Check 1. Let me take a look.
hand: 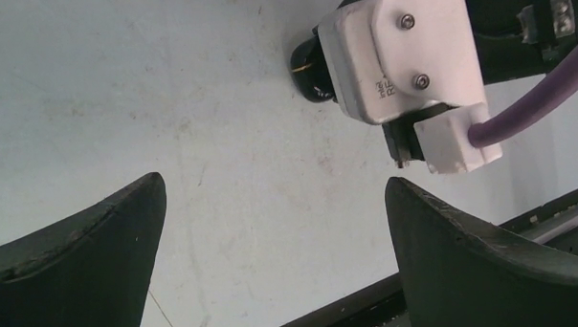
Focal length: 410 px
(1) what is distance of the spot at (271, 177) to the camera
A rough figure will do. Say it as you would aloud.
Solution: eleven inches
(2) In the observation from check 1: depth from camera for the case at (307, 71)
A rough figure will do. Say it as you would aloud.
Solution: eleven inches
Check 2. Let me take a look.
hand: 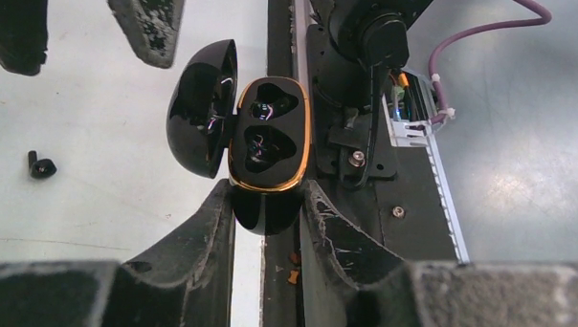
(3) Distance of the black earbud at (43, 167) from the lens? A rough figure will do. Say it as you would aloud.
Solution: twelve inches
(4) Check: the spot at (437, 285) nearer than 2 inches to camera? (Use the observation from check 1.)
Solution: no
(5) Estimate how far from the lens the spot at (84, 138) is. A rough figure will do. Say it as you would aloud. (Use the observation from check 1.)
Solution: nine inches
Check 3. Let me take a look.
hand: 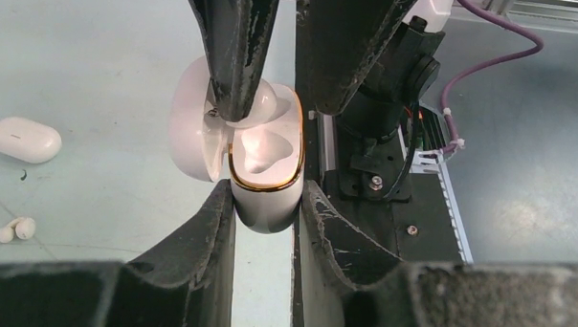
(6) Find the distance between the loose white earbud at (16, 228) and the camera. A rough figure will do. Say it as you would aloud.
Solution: thirteen inches
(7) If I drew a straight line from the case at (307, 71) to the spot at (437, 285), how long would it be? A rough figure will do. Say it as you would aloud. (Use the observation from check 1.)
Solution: eight inches
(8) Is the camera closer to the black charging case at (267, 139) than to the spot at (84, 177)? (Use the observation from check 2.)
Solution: yes
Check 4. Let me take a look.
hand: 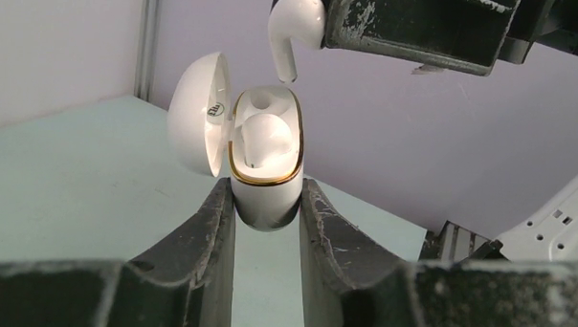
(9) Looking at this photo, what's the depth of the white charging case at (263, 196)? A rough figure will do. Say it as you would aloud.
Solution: five inches
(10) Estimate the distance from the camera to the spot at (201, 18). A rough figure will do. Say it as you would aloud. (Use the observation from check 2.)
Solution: eighteen inches
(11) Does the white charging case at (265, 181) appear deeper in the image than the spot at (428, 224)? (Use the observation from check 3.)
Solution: no
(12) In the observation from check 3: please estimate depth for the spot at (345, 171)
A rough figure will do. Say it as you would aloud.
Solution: sixteen inches
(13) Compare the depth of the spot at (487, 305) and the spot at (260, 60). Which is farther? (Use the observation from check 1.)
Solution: the spot at (260, 60)
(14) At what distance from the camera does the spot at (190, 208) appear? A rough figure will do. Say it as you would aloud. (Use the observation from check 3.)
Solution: fifteen inches
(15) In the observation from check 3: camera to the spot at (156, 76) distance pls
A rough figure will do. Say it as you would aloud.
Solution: nineteen inches
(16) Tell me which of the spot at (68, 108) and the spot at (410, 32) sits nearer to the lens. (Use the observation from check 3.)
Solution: the spot at (410, 32)
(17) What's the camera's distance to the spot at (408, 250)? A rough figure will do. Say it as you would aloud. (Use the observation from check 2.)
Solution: thirteen inches
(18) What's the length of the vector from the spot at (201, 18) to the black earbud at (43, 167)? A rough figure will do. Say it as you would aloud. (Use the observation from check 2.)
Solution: nine inches
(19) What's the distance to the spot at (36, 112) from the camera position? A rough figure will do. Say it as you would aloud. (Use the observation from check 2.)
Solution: fourteen inches
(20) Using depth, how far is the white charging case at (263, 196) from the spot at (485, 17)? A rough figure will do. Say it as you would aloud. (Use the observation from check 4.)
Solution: four inches
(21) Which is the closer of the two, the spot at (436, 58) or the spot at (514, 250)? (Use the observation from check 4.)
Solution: the spot at (436, 58)
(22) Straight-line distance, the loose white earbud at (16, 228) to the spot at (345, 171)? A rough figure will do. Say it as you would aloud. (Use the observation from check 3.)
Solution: eleven inches
